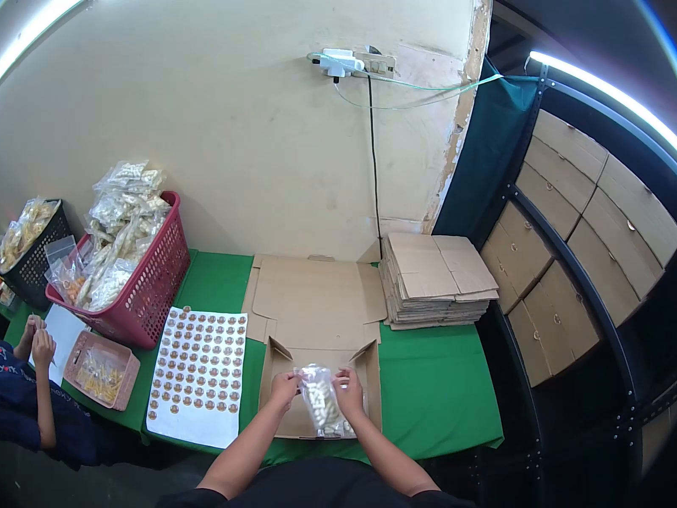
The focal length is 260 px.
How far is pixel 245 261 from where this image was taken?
3.322 feet

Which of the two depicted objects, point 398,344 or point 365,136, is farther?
point 398,344

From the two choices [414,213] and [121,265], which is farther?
[414,213]

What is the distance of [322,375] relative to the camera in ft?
1.997

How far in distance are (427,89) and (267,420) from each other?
923mm

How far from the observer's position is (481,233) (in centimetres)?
94.0

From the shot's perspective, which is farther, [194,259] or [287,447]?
[194,259]

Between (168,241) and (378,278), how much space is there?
0.802 metres

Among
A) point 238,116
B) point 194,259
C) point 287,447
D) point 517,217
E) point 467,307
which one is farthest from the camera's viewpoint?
point 194,259

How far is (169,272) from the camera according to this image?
762 millimetres

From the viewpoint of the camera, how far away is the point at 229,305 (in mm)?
874

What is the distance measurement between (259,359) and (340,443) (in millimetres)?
356

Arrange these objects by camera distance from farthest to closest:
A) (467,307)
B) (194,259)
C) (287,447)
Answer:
(194,259) → (467,307) → (287,447)

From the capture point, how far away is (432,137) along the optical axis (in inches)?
28.49

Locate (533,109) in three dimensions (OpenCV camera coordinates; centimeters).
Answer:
(64.7, -45.3, 56.5)

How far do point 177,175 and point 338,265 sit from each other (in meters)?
0.730

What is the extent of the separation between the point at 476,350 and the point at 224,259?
41.51 inches

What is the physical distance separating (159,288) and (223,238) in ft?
1.176

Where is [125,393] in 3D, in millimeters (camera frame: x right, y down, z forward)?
(-655, 454, 518)

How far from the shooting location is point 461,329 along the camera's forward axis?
913 millimetres

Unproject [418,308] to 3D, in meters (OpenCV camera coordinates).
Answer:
(0.270, 0.183, 0.832)

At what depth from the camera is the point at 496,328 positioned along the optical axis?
0.822 meters

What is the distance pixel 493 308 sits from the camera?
0.856 meters
